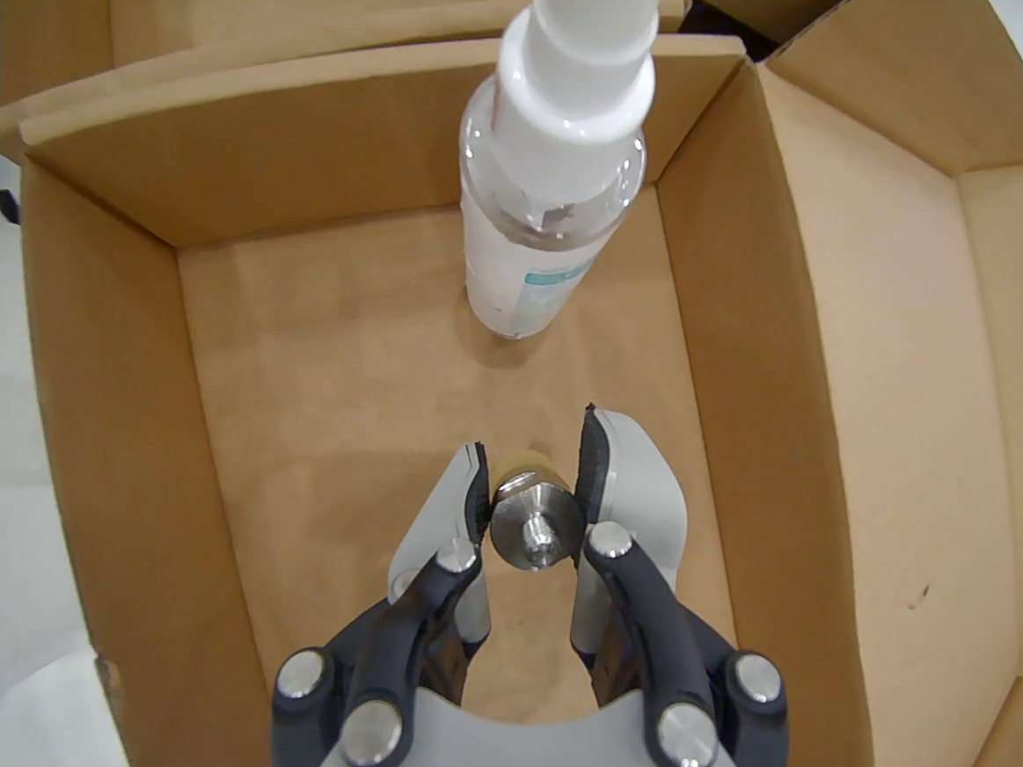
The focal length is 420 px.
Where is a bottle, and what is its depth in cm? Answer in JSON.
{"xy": [552, 143], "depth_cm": 6.9}
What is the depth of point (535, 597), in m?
0.184
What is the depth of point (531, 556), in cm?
10.8
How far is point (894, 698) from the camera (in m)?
0.142
